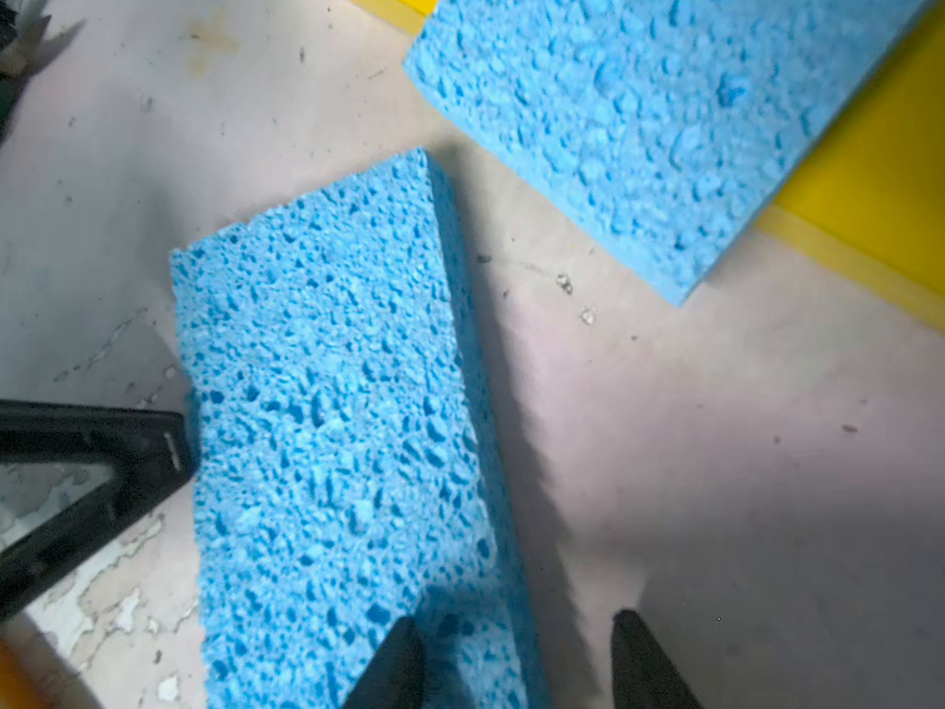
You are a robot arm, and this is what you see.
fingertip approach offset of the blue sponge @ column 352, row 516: 0.02 meters
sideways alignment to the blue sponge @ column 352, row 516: Left: 0.03 meters
